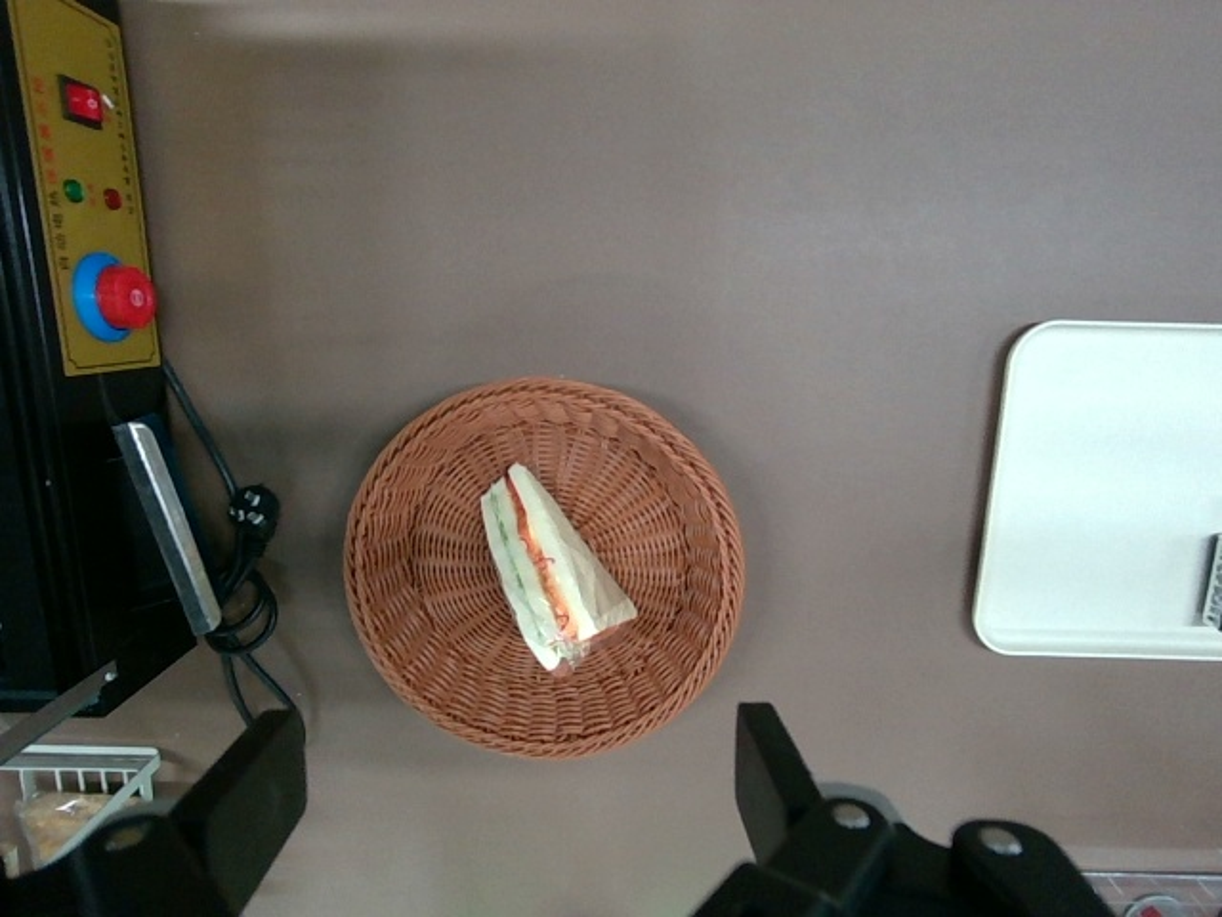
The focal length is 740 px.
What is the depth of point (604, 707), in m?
0.587
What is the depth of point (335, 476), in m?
0.585
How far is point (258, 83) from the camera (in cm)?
52.7
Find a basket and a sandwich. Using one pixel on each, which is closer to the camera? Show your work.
Basket: pixel (669, 669), depth ≈ 57.9 cm
Sandwich: pixel (550, 570), depth ≈ 49.8 cm
Comparison: 49.8 < 57.9
Answer: sandwich
